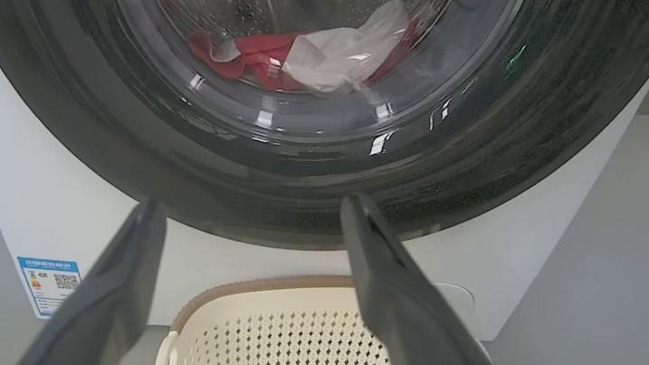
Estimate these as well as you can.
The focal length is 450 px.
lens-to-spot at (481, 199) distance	37.5 centimeters.
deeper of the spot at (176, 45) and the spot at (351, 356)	The spot at (351, 356).
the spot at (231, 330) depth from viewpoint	48.7 centimeters.
